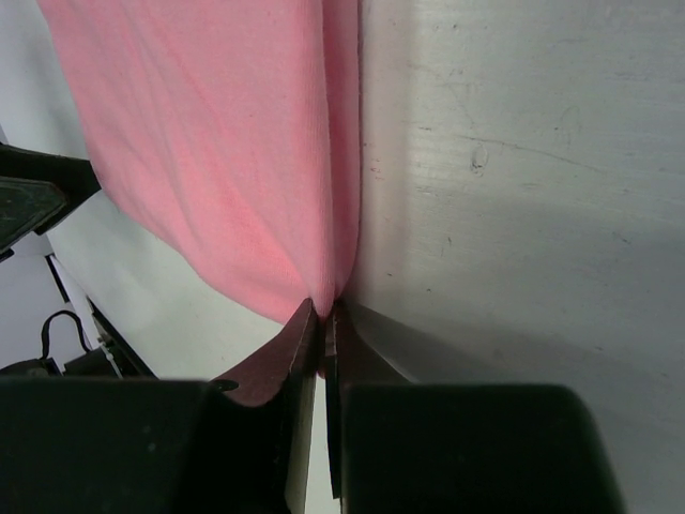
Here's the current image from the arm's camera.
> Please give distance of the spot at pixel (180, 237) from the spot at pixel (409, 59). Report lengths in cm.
13.8 cm
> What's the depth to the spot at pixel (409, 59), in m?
0.093 m
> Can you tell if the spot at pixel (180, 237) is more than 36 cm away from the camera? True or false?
false
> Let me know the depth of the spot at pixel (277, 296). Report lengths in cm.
15.9 cm
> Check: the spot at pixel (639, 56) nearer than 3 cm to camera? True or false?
false
